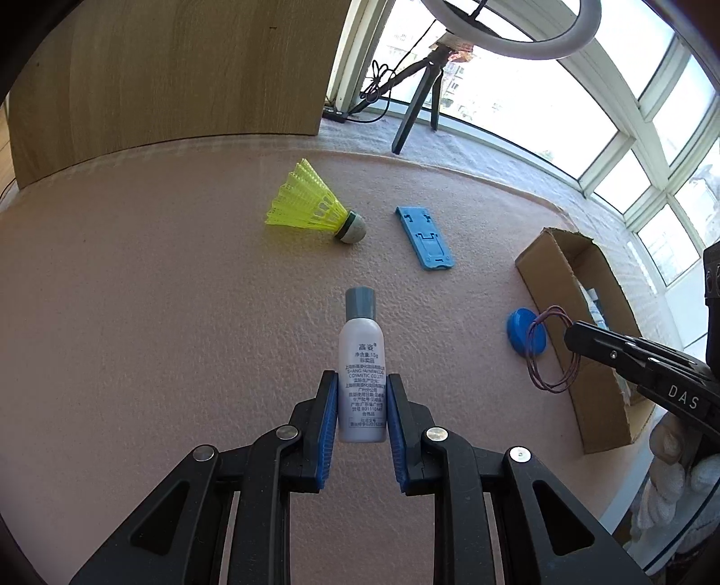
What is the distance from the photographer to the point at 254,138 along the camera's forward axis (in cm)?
28.7

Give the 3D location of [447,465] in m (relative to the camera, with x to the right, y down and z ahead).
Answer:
(0.023, 0.043, 0.065)

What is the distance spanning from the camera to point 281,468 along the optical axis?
0.217 feet

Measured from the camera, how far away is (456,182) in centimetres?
35.4

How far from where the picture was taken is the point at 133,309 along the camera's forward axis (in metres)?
0.153

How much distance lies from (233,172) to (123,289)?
16.4cm

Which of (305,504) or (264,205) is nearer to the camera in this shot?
(305,504)

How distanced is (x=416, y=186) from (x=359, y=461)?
302 mm

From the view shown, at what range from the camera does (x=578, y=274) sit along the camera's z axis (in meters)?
0.337

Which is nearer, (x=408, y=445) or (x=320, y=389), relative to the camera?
(x=408, y=445)

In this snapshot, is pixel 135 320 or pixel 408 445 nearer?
pixel 408 445

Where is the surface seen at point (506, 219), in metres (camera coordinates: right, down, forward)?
(0.210, -0.128, 0.349)

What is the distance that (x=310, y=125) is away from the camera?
1.007ft

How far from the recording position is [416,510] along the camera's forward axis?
145 millimetres

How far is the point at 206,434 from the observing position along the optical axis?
13.5 centimetres

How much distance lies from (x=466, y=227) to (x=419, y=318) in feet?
0.507

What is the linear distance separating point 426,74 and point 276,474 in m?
0.462

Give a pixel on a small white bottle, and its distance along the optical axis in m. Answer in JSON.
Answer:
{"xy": [362, 359], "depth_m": 0.115}
